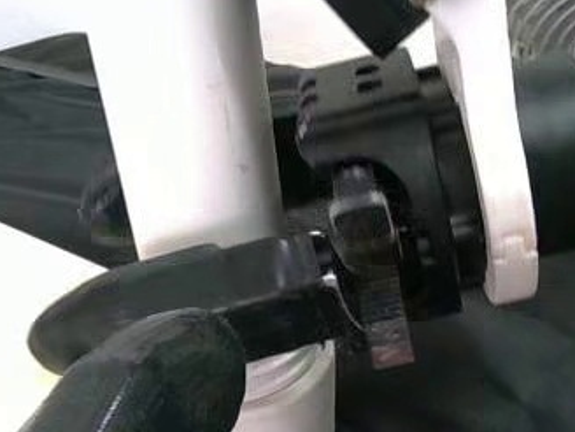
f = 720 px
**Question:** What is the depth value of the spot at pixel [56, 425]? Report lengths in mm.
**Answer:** Depth: 67 millimeters.

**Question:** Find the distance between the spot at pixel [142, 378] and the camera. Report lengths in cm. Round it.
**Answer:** It's about 8 centimeters away.

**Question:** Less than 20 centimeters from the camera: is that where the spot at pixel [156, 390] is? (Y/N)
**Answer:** Y

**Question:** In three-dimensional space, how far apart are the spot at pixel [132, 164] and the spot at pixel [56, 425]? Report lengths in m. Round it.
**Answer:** Estimated: 0.09 meters.

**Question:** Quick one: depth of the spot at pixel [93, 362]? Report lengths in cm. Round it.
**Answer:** The depth is 8 centimeters.

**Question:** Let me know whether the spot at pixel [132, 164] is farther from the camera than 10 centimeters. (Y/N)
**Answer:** Y

